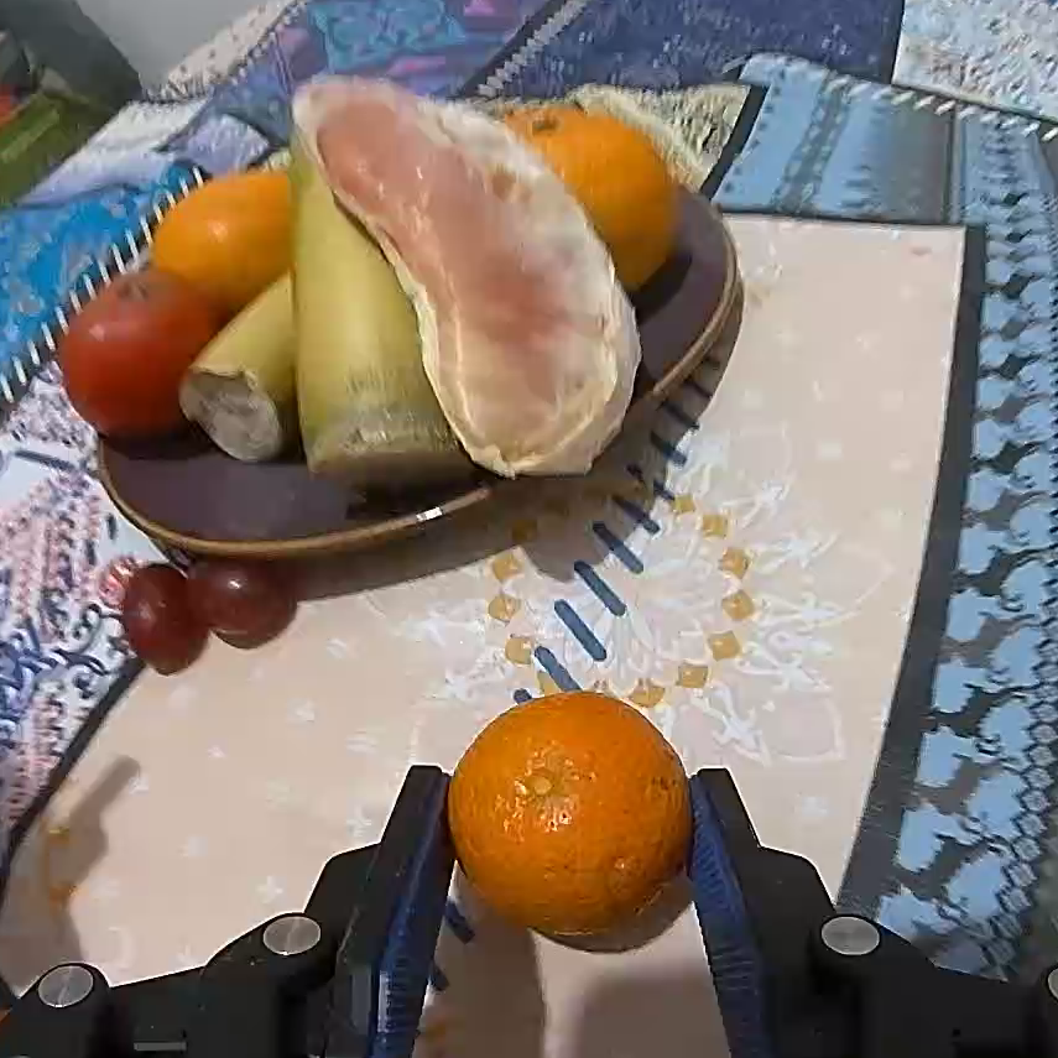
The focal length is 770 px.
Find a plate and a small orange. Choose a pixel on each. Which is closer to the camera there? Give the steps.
Plate: at (196, 499), depth ≈ 17.8 cm
Small orange: at (567, 801), depth ≈ 10.1 cm
Compare the depths: 10.1 < 17.8
Closer to the camera: small orange
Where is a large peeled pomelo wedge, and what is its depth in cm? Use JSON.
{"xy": [505, 270], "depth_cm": 13.9}
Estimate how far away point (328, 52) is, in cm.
35.9
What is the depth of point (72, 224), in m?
0.312
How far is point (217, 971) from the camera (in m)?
0.068
